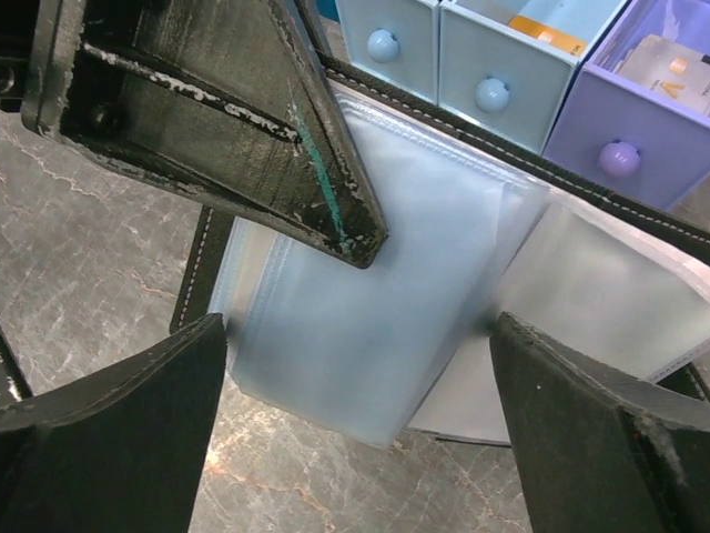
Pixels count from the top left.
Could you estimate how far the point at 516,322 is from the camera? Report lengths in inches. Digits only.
5.2
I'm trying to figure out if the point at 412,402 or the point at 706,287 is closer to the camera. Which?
point at 706,287
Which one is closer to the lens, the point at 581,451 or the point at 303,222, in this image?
point at 581,451
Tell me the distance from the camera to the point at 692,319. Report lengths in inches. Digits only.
4.8
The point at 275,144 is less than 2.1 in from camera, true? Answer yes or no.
no
